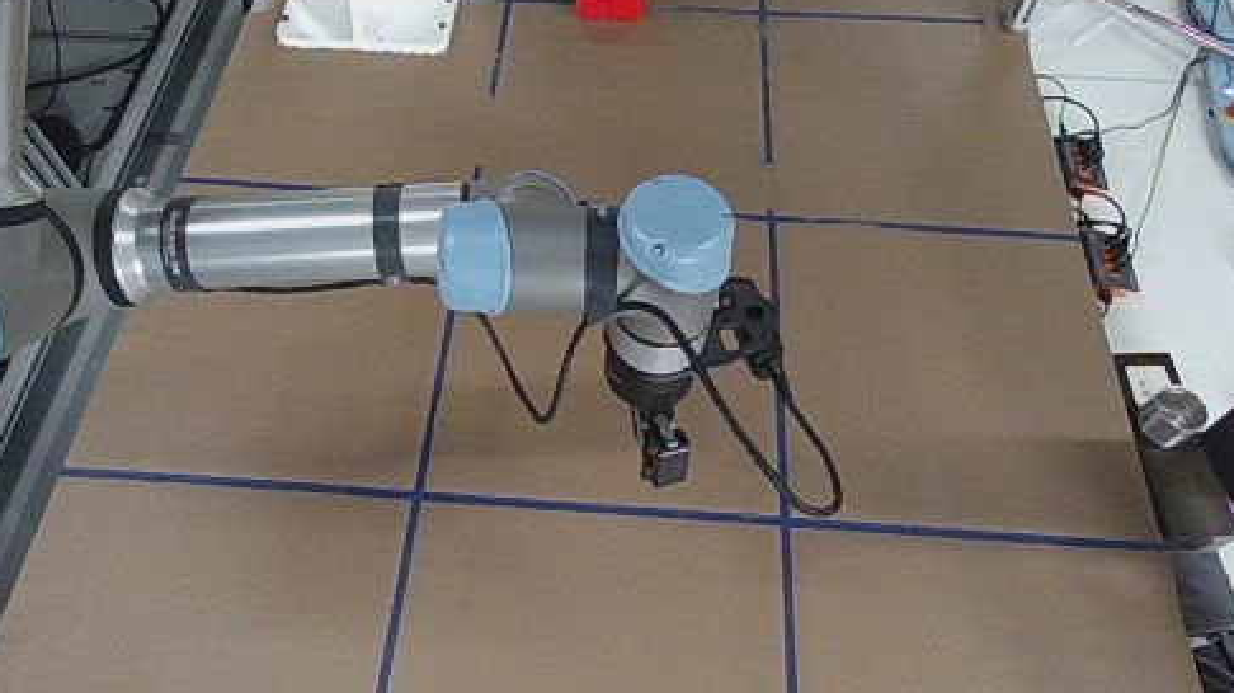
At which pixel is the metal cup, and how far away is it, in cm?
(1171, 415), 108.9 cm
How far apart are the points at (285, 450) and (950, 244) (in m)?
0.86
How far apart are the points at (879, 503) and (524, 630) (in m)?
0.40
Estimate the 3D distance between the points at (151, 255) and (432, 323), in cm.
46.2
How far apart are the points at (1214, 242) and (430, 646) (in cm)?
119.9
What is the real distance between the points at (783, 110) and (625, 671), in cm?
78.1
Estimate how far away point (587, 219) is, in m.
0.62
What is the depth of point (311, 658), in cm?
92.9
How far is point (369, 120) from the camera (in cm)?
134.0
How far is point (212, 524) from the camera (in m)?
1.01
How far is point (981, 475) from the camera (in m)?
1.04
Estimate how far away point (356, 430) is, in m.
1.06
